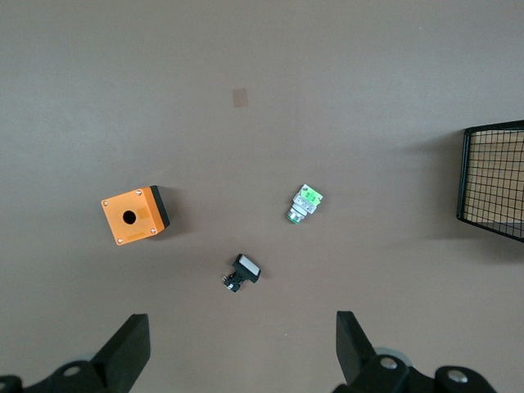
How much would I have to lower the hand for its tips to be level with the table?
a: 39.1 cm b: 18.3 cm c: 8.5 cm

a

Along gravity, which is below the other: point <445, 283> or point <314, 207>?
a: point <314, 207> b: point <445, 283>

b

